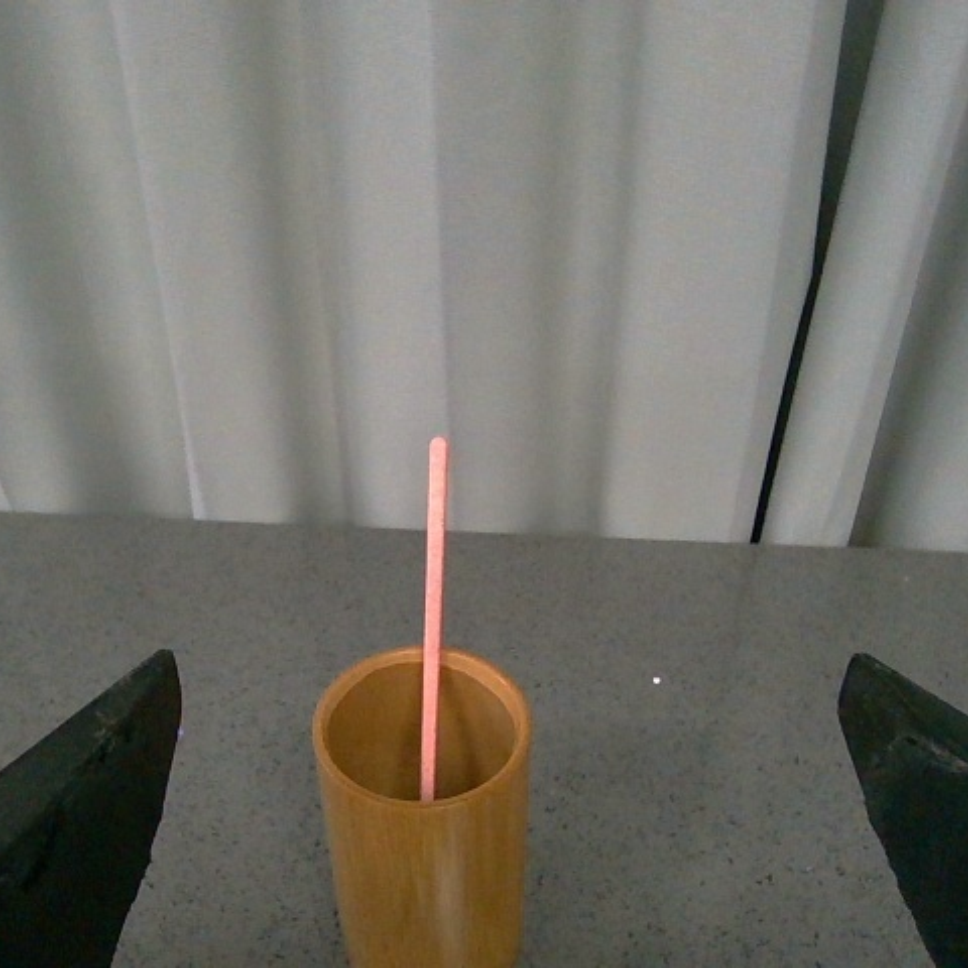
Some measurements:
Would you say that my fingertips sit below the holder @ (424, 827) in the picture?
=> no
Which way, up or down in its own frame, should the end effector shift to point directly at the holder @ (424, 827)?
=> down
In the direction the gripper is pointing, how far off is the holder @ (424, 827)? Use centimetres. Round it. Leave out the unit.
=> 10
